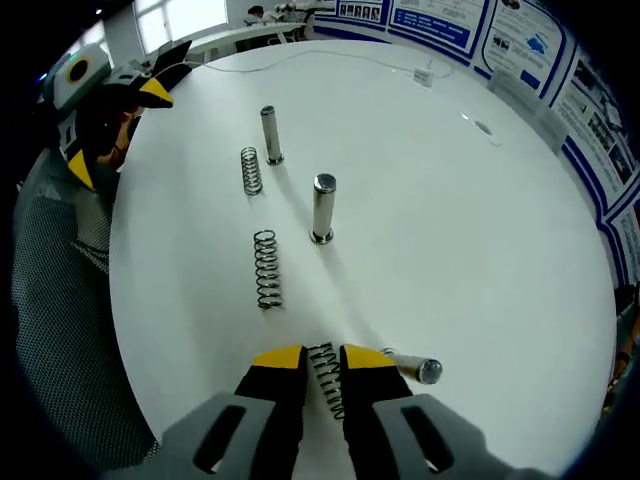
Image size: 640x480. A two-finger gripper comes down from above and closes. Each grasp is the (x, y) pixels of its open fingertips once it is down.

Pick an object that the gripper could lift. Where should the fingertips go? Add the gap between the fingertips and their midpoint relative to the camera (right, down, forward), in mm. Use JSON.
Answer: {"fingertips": [[256, 226], [273, 263]], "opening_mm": 33, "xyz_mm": [-42, -2, 146]}

